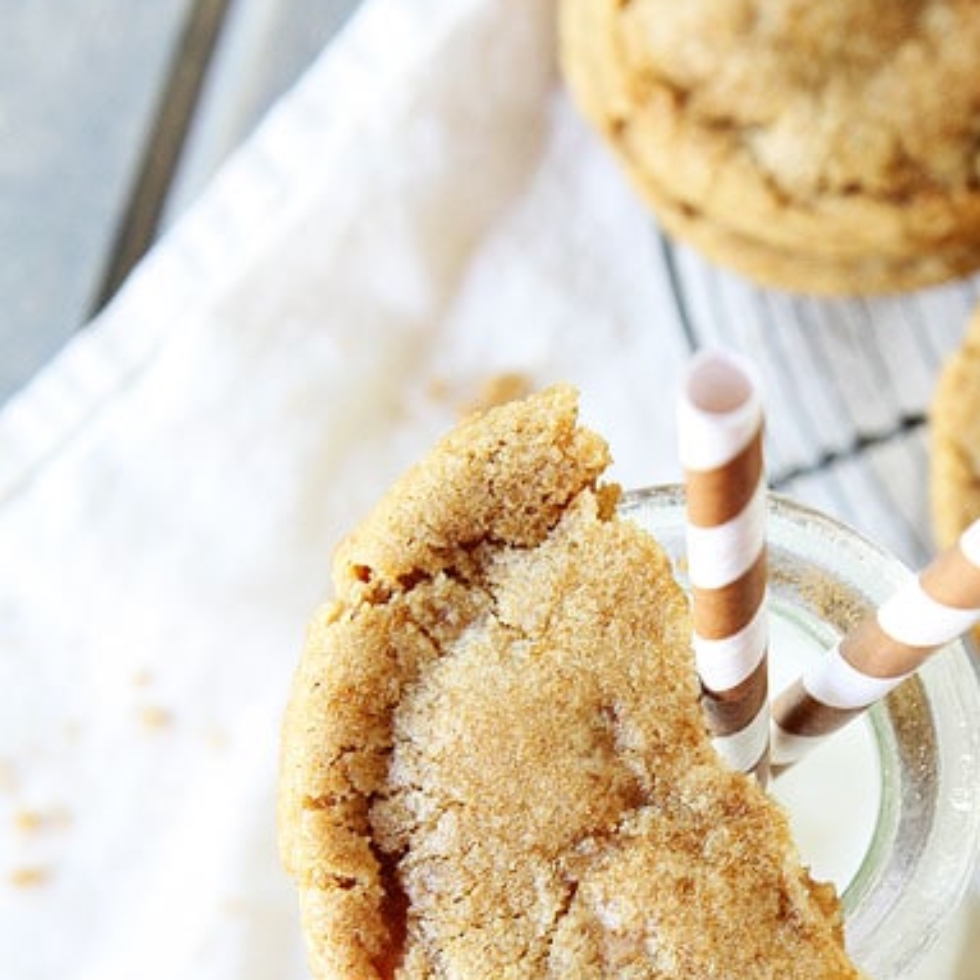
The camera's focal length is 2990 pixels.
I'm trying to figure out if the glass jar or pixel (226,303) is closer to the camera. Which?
the glass jar
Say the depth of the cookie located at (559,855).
13.2 in
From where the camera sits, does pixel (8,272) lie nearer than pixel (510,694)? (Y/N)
N
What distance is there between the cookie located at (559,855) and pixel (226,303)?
6.7 in
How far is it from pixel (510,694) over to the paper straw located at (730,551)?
1.6 in
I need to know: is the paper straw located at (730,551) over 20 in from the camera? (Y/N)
N
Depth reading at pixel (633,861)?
13.2 in
